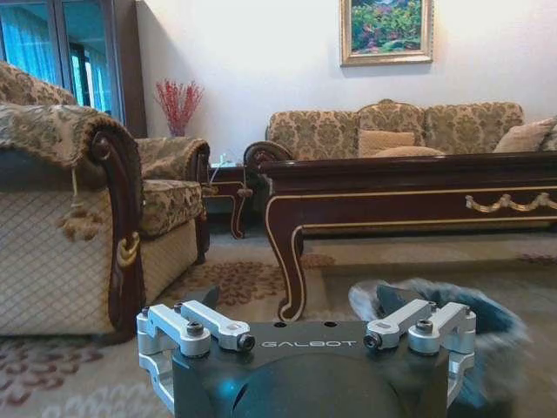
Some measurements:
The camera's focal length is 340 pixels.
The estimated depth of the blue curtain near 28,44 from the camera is 279 centimeters.
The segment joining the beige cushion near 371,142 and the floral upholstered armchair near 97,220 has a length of 230 centimeters.
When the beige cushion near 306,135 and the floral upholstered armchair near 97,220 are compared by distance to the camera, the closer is the floral upholstered armchair.
